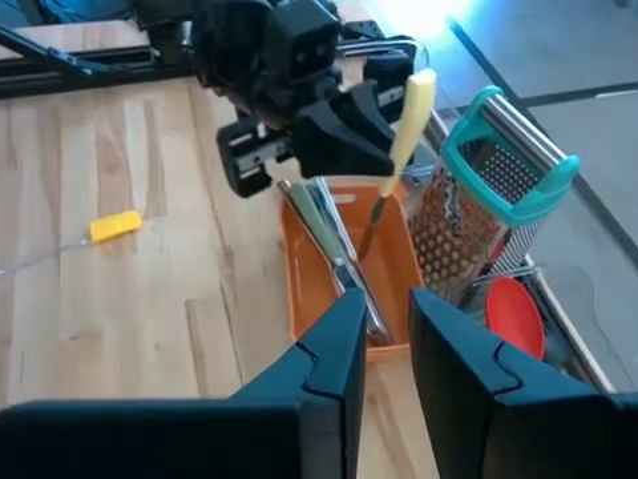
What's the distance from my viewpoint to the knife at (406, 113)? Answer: The knife at (406, 113) sits about 0.263 m away.
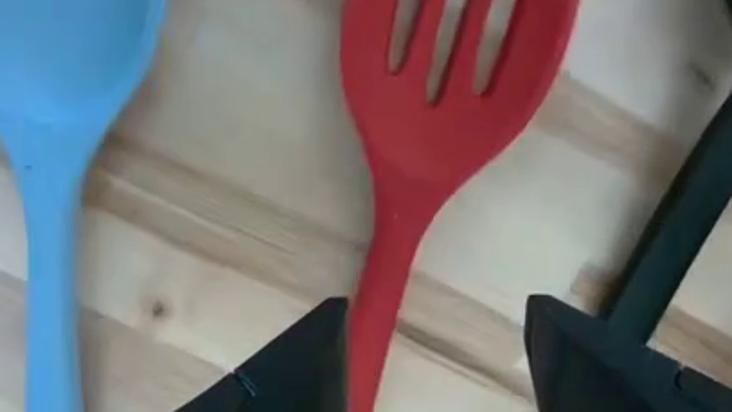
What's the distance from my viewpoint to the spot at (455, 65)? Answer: The spot at (455, 65) sits about 0.162 m away.
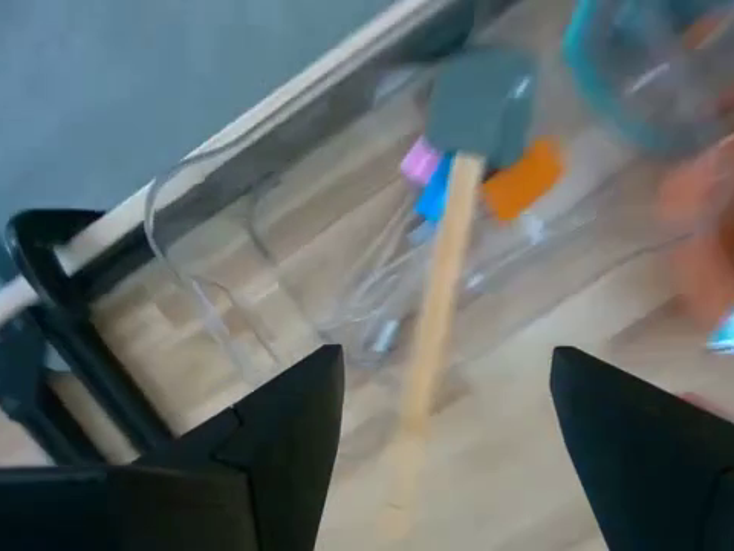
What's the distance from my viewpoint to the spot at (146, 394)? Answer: The spot at (146, 394) sits about 0.374 m away.
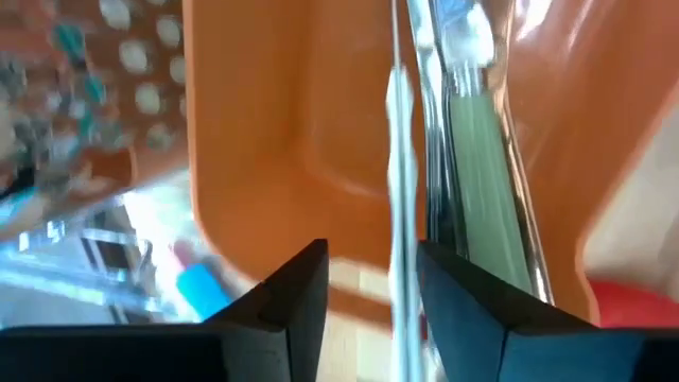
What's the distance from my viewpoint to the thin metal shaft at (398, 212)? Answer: The thin metal shaft at (398, 212) sits about 0.125 m away.
